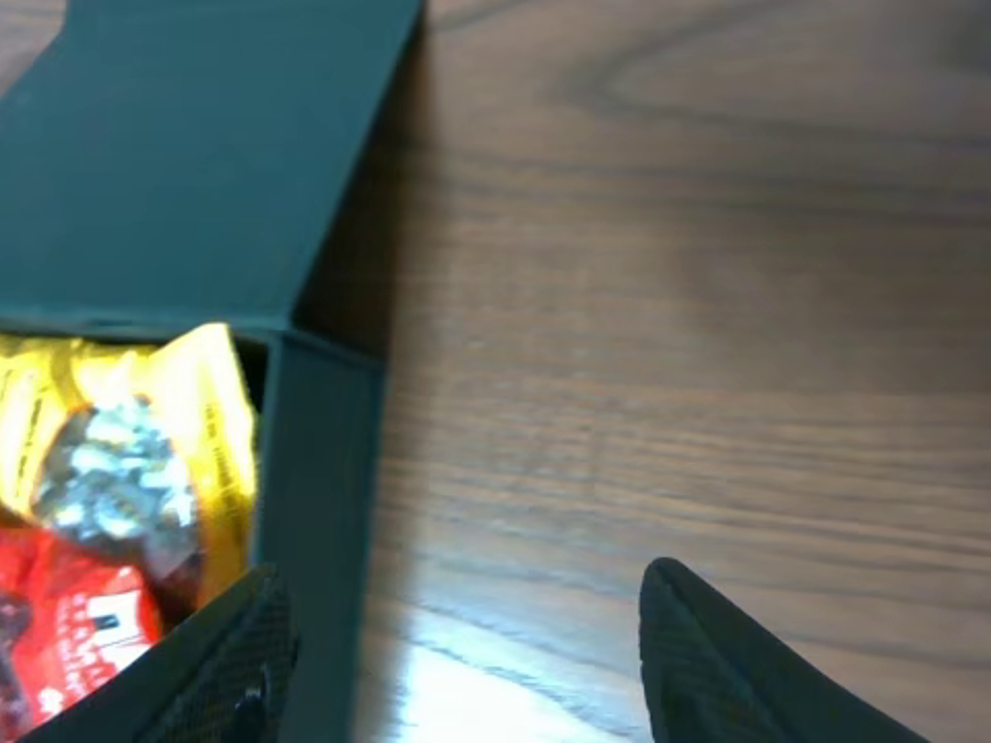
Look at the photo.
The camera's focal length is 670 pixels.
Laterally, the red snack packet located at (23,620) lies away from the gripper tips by 14.3 cm left.
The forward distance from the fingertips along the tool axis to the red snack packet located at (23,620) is 9.2 cm.
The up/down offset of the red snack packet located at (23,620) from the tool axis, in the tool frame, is 9.5 cm down.
